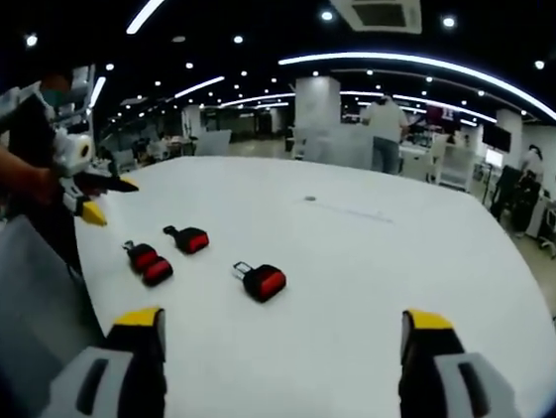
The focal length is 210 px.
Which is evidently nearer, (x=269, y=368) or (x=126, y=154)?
(x=269, y=368)

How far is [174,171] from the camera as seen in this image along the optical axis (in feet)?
3.857

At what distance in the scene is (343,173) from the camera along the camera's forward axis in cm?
99.8

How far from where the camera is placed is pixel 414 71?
11.082 feet

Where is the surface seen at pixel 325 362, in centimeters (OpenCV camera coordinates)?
(5.3, 16.7, 18.0)

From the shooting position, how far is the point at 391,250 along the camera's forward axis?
14.93 inches

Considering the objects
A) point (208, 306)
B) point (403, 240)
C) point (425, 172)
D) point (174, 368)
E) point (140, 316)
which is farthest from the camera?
point (425, 172)

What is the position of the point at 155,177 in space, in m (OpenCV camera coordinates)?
(-0.724, -0.198, 1.079)

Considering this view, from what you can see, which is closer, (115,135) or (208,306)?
(208,306)

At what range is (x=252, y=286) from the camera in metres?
0.274

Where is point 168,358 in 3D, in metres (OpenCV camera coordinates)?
(-0.127, 0.172, 0.172)

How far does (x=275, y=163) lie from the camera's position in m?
1.235

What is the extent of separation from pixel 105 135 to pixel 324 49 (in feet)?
20.121

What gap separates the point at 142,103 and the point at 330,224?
22.153 ft

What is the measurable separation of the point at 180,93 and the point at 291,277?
21.793 feet

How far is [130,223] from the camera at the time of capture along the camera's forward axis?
1.667ft

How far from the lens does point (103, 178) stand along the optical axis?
291 millimetres

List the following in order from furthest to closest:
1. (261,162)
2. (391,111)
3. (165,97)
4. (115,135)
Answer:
1. (165,97)
2. (115,135)
3. (391,111)
4. (261,162)

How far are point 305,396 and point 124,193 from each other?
3.487ft

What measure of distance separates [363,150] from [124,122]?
645.1cm

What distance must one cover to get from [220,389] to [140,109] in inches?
270.95

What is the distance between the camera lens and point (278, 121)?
586.5 cm

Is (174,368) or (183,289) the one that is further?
(183,289)
